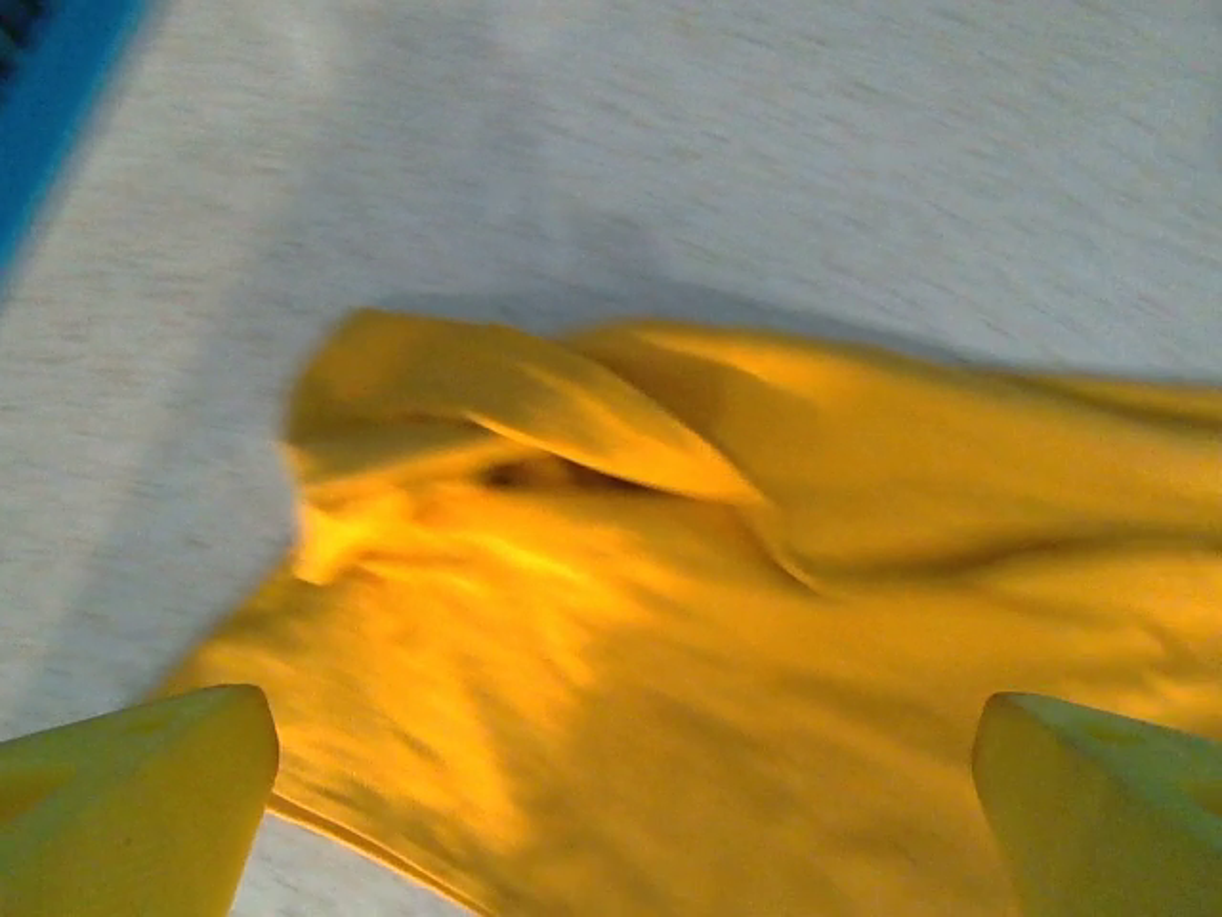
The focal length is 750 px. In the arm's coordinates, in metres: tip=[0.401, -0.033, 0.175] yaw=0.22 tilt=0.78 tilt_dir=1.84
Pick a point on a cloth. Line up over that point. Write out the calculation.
Cloth: at (646, 612)
Spot straight below the gripper: (648, 708)
Offset right in the image ~ 0.000 m
Offset up in the image ~ 0.031 m
Image right, in the arm's axes = (cos(yaw), sin(yaw)) = (cos(0.22), sin(0.22)) = (0.976, 0.218)
Image up, in the arm's axes = (-sin(yaw), cos(yaw)) = (-0.218, 0.976)
Move = offset right * image right + offset up * image up = 0.000 * (0.976, 0.218) + 0.031 * (-0.218, 0.976) = (-0.007, 0.030) m
Goal = tip + move = (0.401, -0.033) + (-0.007, 0.030) = (0.394, -0.003) m
Distance to move = sqrt((-0.007)**2 + 0.030**2) = 0.031 m
Lined up to begin with (within 0.02 m)? 0.031 >= 0.02, so no
